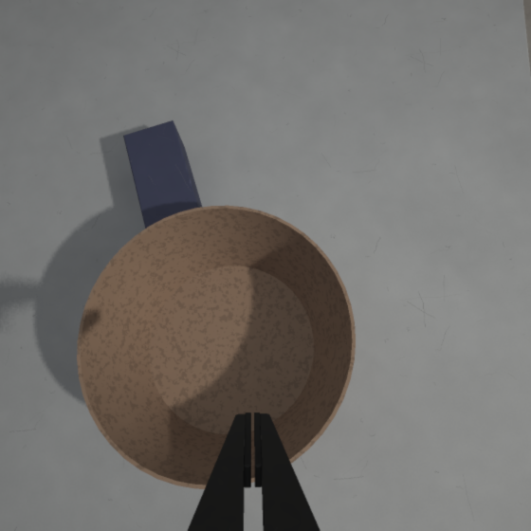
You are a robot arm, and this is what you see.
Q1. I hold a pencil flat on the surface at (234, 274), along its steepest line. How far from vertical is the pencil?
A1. 90 degrees

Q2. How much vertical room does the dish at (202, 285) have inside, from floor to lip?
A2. 0.056 meters

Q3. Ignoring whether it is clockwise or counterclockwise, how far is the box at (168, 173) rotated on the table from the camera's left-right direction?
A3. 72 degrees

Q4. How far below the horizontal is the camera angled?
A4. 72 degrees

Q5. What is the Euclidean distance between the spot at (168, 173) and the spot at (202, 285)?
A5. 0.077 meters

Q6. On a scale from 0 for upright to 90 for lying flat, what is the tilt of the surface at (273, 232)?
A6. 14 degrees

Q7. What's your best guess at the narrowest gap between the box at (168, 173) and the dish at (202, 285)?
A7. 0.011 meters

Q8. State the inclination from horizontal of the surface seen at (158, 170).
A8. 0 degrees

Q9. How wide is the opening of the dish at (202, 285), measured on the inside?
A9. 0.137 meters

